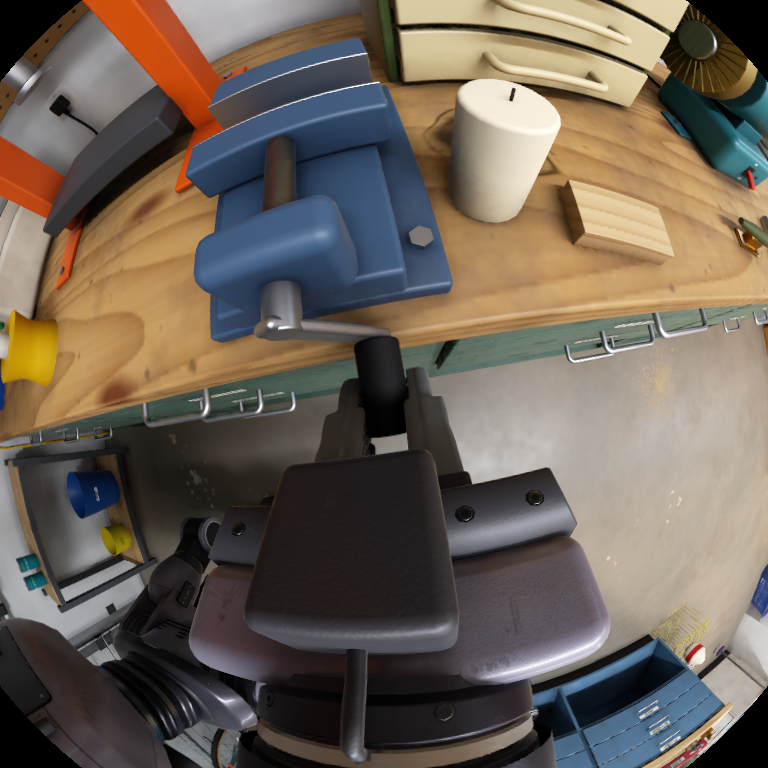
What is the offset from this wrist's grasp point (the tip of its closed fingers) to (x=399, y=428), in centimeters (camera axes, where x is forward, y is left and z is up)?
(-3.0, -0.5, -1.4)

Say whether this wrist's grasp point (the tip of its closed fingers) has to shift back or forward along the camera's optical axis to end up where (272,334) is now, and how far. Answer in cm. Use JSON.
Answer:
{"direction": "back", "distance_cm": 5.8}

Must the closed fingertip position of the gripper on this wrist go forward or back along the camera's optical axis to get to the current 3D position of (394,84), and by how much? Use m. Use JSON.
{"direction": "forward", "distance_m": 0.019}

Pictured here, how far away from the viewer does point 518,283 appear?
0.16 meters

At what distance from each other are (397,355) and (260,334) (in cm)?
6.2

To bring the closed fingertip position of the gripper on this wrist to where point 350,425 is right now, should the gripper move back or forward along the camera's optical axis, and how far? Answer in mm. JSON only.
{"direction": "back", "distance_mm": 40}

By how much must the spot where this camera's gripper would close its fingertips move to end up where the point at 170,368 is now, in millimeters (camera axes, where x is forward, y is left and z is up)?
(21, 161, 17)

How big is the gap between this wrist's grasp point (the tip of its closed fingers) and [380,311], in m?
0.05

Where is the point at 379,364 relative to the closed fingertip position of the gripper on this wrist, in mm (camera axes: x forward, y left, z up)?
(-29, 4, 14)

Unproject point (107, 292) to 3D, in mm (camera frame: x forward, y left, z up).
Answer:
(198, 286, 95)

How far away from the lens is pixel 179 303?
0.18 m

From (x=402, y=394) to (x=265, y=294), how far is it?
72mm

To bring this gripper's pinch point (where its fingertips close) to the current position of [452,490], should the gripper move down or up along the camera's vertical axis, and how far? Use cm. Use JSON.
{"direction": "down", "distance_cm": 2.1}

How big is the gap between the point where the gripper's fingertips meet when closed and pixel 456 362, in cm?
35.1

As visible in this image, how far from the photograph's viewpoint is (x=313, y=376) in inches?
14.72

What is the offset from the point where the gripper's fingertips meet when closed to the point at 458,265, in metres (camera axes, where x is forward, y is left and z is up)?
(0.003, -0.042, 0.076)

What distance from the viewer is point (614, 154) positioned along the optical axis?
0.495 feet

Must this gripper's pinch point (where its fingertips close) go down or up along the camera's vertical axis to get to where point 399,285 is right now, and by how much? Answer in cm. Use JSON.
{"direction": "up", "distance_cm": 5.4}

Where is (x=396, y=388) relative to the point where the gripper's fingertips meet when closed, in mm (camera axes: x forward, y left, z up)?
(-28, -3, 4)
